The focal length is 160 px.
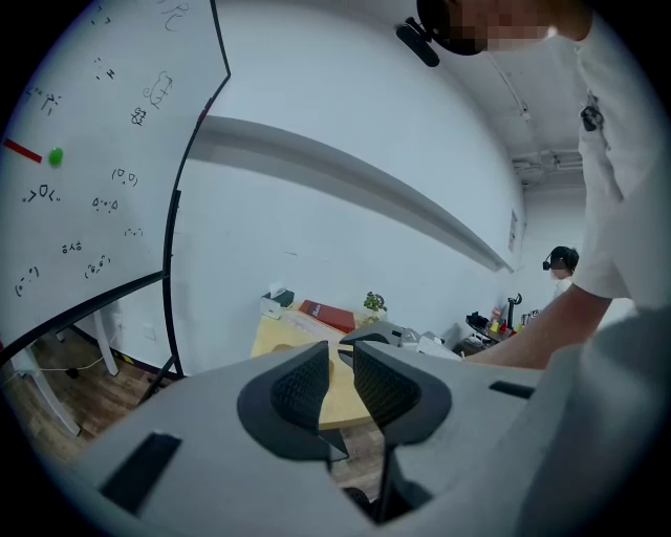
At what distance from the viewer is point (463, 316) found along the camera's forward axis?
148.9 centimetres

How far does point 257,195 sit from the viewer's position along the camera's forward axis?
64.5cm

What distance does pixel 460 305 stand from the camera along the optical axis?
1.405 meters

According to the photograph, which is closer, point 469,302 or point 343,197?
point 343,197

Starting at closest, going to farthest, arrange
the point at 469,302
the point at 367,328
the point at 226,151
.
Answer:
the point at 367,328
the point at 226,151
the point at 469,302

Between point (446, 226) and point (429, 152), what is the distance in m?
0.582

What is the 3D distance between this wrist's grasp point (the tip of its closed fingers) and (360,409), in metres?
0.331

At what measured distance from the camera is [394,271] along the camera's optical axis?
981 mm

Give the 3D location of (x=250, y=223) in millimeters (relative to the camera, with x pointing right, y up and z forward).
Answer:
(-401, 199, 661)

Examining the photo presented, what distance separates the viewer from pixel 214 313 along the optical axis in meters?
0.671

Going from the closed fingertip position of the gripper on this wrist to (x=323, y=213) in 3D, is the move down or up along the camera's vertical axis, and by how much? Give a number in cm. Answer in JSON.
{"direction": "up", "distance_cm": 32.1}

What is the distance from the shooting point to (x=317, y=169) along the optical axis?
2.307 feet

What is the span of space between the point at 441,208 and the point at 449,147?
45.5 cm

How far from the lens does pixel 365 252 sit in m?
0.881

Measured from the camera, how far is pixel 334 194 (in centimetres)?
76.0

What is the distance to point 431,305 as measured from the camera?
1.203 meters

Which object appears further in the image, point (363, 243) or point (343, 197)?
point (363, 243)

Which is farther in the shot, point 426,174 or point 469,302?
point 469,302

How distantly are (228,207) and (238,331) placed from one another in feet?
2.072

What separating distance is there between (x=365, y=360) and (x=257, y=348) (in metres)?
0.425

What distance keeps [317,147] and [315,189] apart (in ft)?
0.642

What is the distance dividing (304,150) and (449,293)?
1.548m

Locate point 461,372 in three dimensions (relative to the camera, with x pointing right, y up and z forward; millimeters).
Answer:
(55, -47, 51)

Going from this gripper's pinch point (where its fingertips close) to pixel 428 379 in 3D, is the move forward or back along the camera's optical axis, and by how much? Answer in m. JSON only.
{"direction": "back", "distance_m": 0.057}

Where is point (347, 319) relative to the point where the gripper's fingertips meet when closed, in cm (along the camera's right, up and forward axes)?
(3.7, -17.8, 56.9)

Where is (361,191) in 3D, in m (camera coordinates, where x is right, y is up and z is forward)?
(0.128, 0.408, 0.799)

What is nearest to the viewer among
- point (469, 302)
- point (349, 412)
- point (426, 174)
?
point (349, 412)
